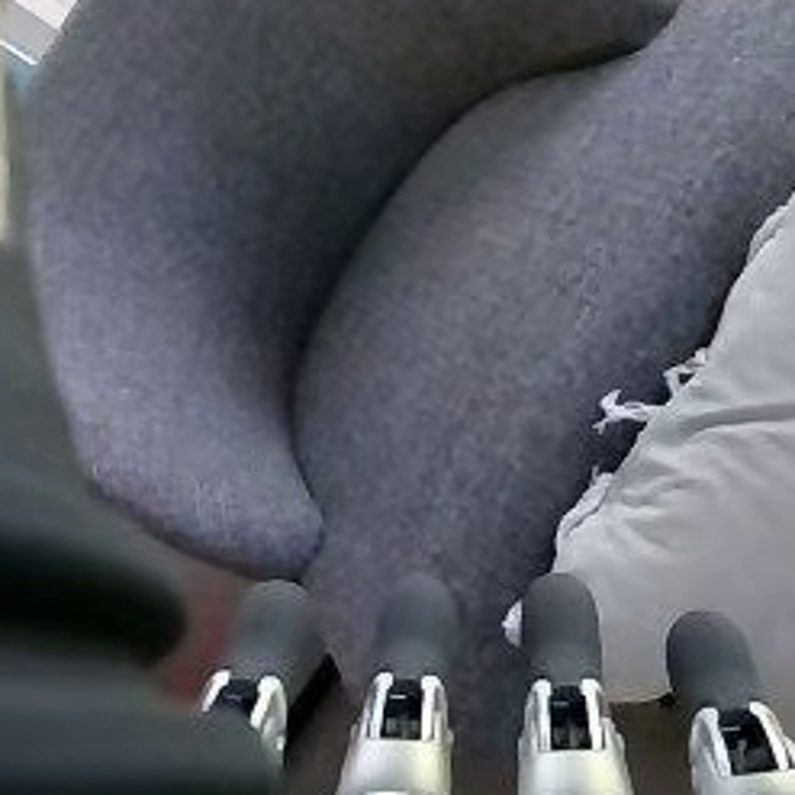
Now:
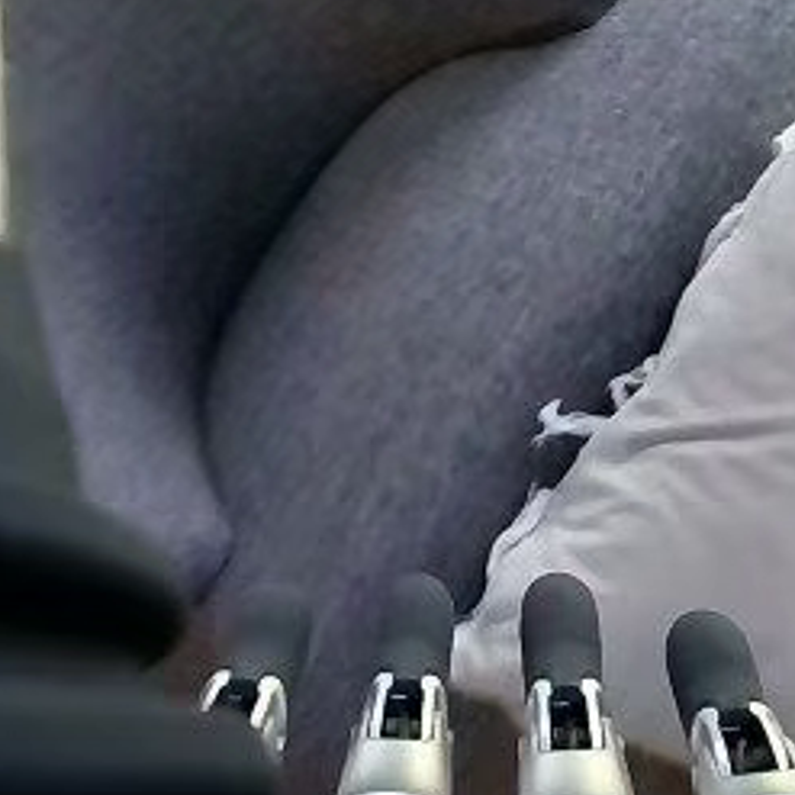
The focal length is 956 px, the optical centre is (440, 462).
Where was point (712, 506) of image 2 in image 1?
[762, 482]
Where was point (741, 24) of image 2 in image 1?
[781, 41]
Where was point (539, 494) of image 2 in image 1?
[600, 476]
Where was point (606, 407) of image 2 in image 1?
[662, 395]
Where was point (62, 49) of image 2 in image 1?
[160, 89]
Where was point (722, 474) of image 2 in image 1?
[769, 453]
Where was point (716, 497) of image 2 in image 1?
[764, 473]
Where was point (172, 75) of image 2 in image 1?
[258, 108]
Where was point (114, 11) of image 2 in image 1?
[206, 52]
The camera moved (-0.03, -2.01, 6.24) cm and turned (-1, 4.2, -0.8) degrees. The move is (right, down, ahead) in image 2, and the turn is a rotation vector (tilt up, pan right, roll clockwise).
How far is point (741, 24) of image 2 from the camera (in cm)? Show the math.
Match in image 1: (781, 41)
Lens distortion: small
Without the rotation = (781, 41) rotated by (1, -4.2, 0.8) degrees = (712, 35)
Parallax in x = 712 − 741 = -29 px
Pixels from centre = 712 − 440 = 272 px
Depth = (focal length × move right − pixels from centre × move ahead) / parallax = (956 × (-0.03) − 272 × 6.24) / (-29) = (-28.68 − 1697.28) / (-29) = -1725.96 / (-29) = 59.5 cm
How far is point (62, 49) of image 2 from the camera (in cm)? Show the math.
Match in image 1: (160, 89)
Lens distortion: small
Without the rotation = (160, 89) rotated by (1, -4.2, 0.8) degrees = (85, 56)
Parallax in x = 85 − 62 = 23 px
Pixels from centre = 85 − 440 = -355 px
Depth = (focal length × move right − pixels from centre × move ahead) / parallax = (956 × (-0.03) − (-355) × 6.24) / 23 = (-28.68 − (-2215.2)) / 23 = 2186.52 / 23 = 95.1 cm
